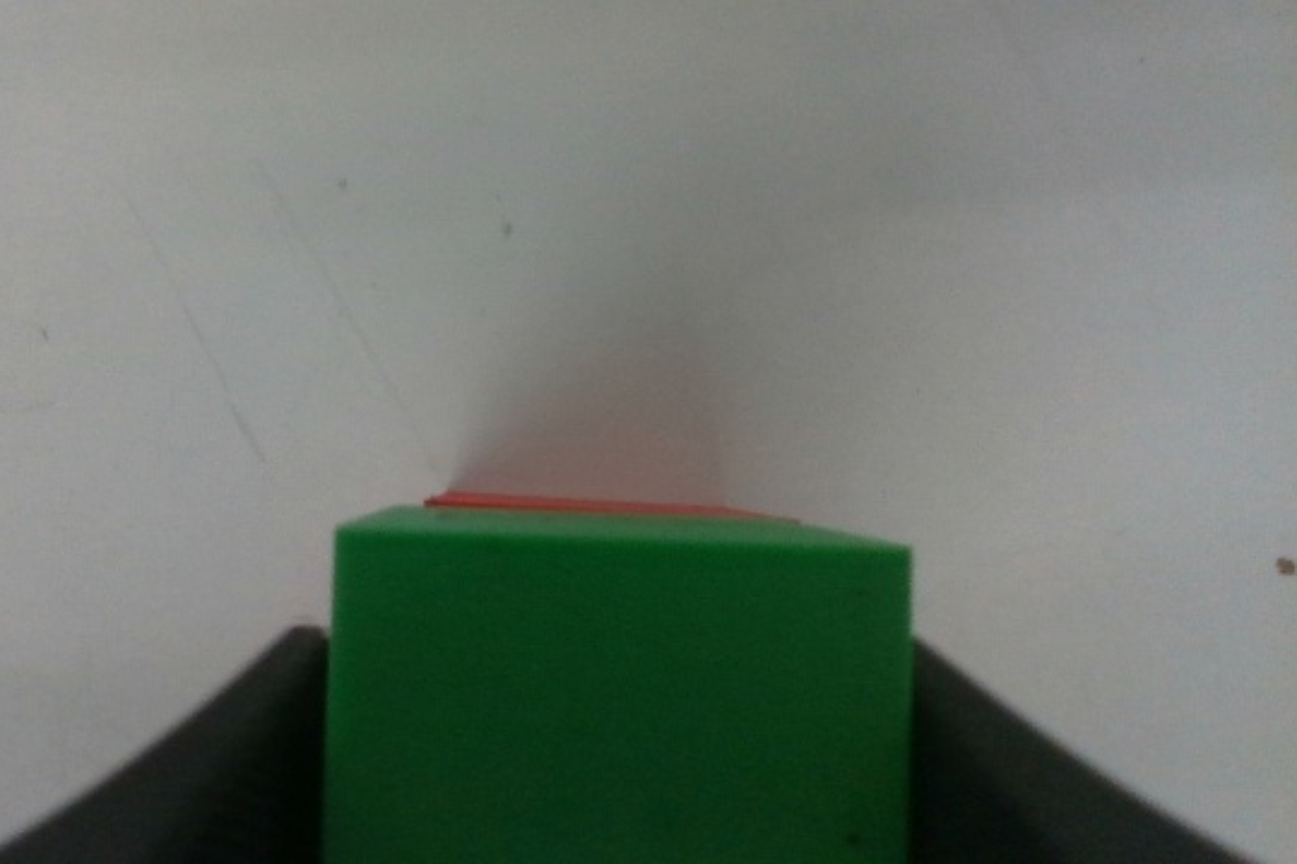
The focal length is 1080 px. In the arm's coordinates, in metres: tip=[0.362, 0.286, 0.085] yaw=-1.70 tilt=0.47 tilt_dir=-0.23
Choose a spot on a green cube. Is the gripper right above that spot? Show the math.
Green cube: pixel (619, 679)
Going straight down, the gripper lands at: (578, 729)
Gap right in the picture ≈ 0.000 m
Gap up in the picture ≈ 0.009 m
Picture right, in the arm's axes = (cos(yaw), sin(yaw)) = (cos(-1.70), sin(-1.70)) = (-0.129, -0.992)
Picture up, in the arm's axes = (-sin(yaw), cos(yaw)) = (0.992, -0.129)
Move = gap right · picture right + gap up · picture up = 0.000 · (-0.129, -0.992) + 0.009 · (0.992, -0.129) = (0.009, -0.001) m
New position = tip + move = (0.362, 0.286) + (0.009, -0.001) = (0.371, 0.285) m
Length of the move = √(0.009² + (-0.001)²) = 0.009 m
Lined up (within 0.02 m)? 0.009 < 0.02, so yes
